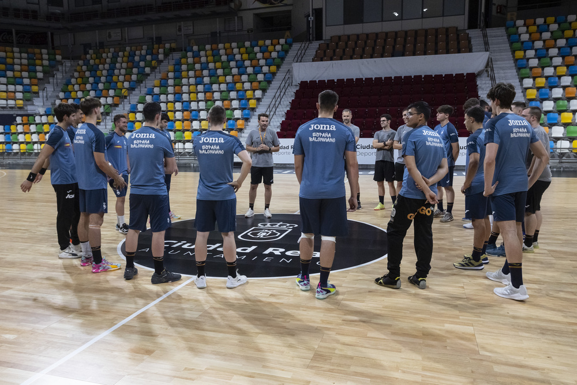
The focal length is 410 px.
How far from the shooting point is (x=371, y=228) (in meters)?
6.34

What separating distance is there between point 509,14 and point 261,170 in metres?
20.3

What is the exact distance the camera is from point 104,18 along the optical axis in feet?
81.5

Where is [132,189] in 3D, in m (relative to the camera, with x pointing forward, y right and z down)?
(4.00, -1.50, -0.03)

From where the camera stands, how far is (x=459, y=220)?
6.93 meters

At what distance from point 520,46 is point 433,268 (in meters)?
17.0

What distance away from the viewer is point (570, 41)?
16.6 m

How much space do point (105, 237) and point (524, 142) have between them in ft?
17.9

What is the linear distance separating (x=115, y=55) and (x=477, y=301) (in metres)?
26.0

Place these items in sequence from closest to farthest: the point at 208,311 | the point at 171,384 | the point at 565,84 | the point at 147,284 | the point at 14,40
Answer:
the point at 171,384 < the point at 208,311 < the point at 147,284 < the point at 565,84 < the point at 14,40

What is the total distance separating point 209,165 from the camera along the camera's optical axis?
152 inches

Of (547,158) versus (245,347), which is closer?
(245,347)

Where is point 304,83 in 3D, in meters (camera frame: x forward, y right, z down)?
(18.33, 0.73, -4.80)

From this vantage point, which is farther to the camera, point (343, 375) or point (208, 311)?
point (208, 311)

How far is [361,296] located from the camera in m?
3.82

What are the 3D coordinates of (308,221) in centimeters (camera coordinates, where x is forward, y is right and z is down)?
(368, 18, 26)

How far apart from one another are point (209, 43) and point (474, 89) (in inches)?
625

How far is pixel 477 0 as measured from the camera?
20281mm

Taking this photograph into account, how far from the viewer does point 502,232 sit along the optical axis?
373cm

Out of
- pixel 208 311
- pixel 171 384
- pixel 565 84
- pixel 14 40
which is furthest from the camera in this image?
pixel 14 40

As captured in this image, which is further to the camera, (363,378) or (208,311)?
(208,311)

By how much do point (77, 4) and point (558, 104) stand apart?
27.6 meters

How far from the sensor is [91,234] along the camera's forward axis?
4453 millimetres
